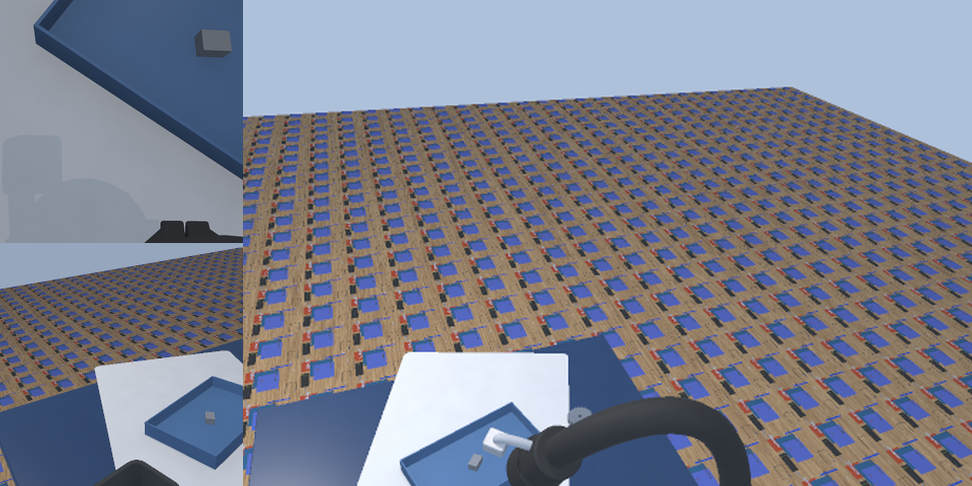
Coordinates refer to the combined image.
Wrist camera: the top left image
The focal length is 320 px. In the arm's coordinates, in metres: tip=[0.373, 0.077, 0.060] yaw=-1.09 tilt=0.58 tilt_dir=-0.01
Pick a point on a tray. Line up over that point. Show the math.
Tray: at (229, 98)
Going straight down, the gripper lands at: (119, 207)
Gap right in the picture: about 0.089 m
Gap up in the picture: about 0.088 m
Picture right, in the arm's axes = (cos(yaw), sin(yaw)) = (cos(-1.09), sin(-1.09)) = (0.462, -0.887)
Picture up, in the arm's axes = (-sin(yaw), cos(yaw)) = (0.887, 0.462)
Move = gap right * picture right + gap up * picture up = 0.089 * (0.462, -0.887) + 0.088 * (0.887, 0.462) = (0.119, -0.038) m
New position = tip + move = (0.373, 0.077) + (0.119, -0.038) = (0.492, 0.039) m
Length of the move = sqrt(0.119^2 + (-0.038)^2) = 0.125 m
Lined up to begin with (within 0.02 m)? 0.125 >= 0.02, so no
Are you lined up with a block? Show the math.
Block: at (212, 43)
Going straight down, the gripper lands at: (119, 207)
Gap right in the picture: about 0.067 m
Gap up in the picture: about 0.127 m
Picture right, in the arm's axes = (cos(yaw), sin(yaw)) = (cos(-1.09), sin(-1.09)) = (0.462, -0.887)
Picture up, in the arm's axes = (-sin(yaw), cos(yaw)) = (0.887, 0.462)
Move = gap right * picture right + gap up * picture up = 0.067 * (0.462, -0.887) + 0.127 * (0.887, 0.462) = (0.144, -0.001) m
New position = tip + move = (0.373, 0.077) + (0.144, -0.001) = (0.517, 0.076) m
Length of the move = sqrt(0.144^2 + (-0.001)^2) = 0.144 m
Lined up (within 0.02 m)? 0.144 >= 0.02, so no
